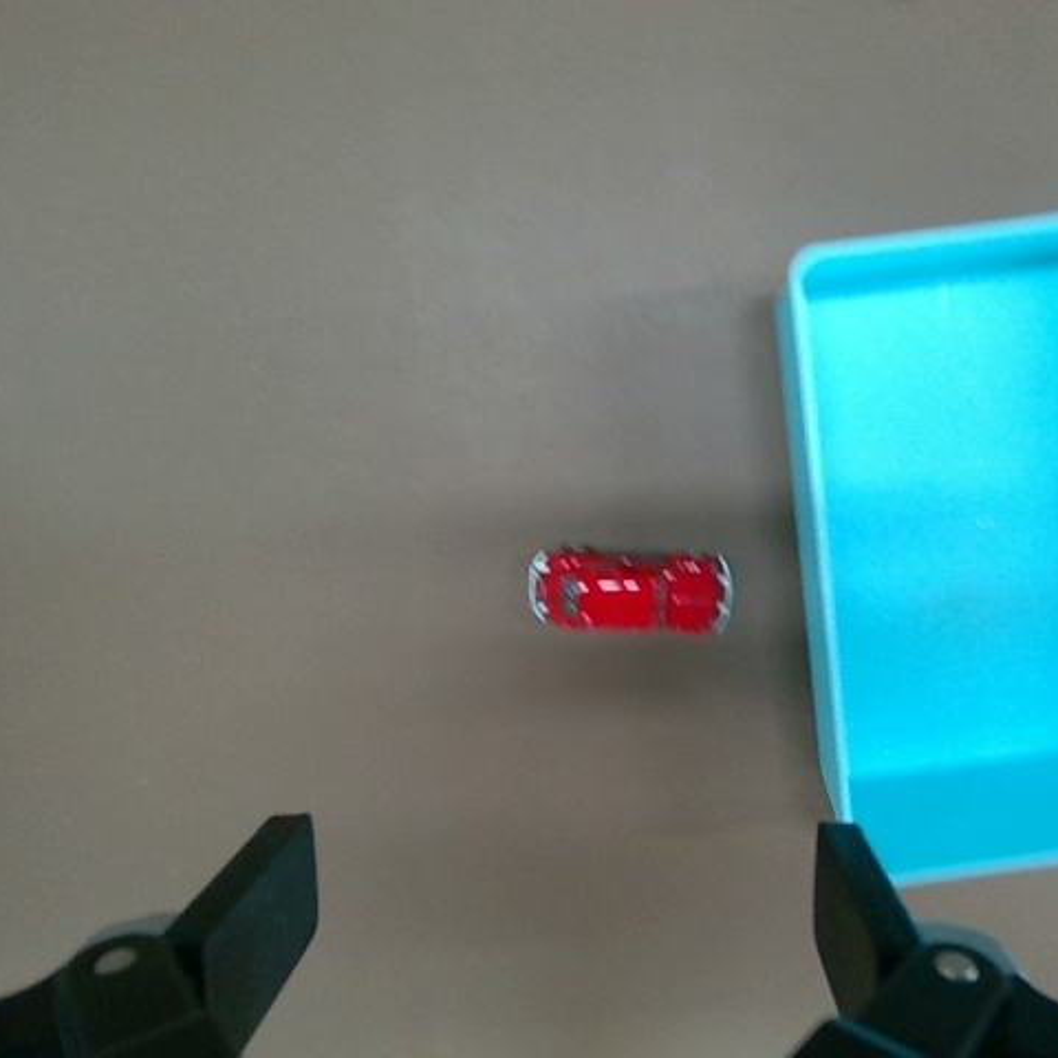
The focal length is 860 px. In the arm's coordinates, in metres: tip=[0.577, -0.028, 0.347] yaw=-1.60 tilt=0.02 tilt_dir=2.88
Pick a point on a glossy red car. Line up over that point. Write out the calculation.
Glossy red car: at (583, 585)
Going straight down, the gripper lands at: (608, 555)
Offset right in the picture: about -0.014 m
Offset up in the picture: about -0.012 m
Picture right, in the arm's axes = (cos(yaw), sin(yaw)) = (cos(-1.60), sin(-1.60)) = (-0.029, -1.000)
Picture up, in the arm's axes = (-sin(yaw), cos(yaw)) = (1.000, -0.029)
Move = offset right * picture right + offset up * picture up = -0.014 * (-0.029, -1.000) + (-0.012) * (1.000, -0.029) = (-0.012, 0.014) m
Target = tip + move = (0.577, -0.028) + (-0.012, 0.014) = (0.565, -0.014) m
Length of the move = sqrt((-0.012)^2 + 0.014^2) = 0.018 m
Lined up already (within 0.02 m)? 0.018 < 0.02, so yes
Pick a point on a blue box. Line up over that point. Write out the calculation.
Blue box: at (1052, 417)
Going straight down, the gripper lands at: (608, 555)
Offset right in the picture: about 0.261 m
Offset up in the picture: about 0.078 m
Picture right, in the arm's axes = (cos(yaw), sin(yaw)) = (cos(-1.60), sin(-1.60)) = (-0.029, -1.000)
Picture up, in the arm's axes = (-sin(yaw), cos(yaw)) = (1.000, -0.029)
Move = offset right * picture right + offset up * picture up = 0.261 * (-0.029, -1.000) + 0.078 * (1.000, -0.029) = (0.070, -0.263) m
Target = tip + move = (0.577, -0.028) + (0.070, -0.263) = (0.647, -0.291) m
Length of the move = sqrt(0.070^2 + (-0.263)^2) = 0.272 m
Lined up already (within 0.02 m)? 0.272 >= 0.02, so no
